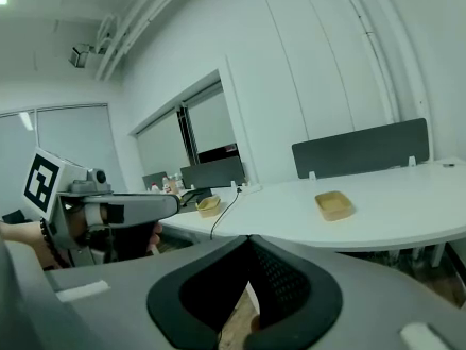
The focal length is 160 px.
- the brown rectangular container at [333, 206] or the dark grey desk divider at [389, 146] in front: The brown rectangular container
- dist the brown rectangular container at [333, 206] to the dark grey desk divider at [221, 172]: 37.7 in
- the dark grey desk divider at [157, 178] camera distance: 80.0 in
